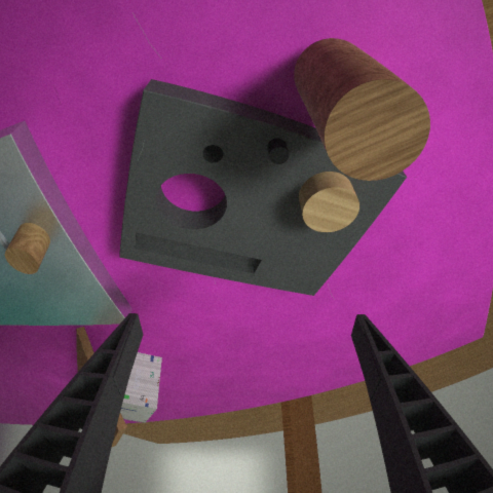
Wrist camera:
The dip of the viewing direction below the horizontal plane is 44°.
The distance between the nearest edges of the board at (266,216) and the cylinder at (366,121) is 1.1 centimetres.
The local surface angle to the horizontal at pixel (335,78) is 90°.
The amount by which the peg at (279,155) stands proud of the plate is 0.9 centimetres.
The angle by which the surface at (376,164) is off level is 0°.
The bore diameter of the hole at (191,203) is 4.0 centimetres.
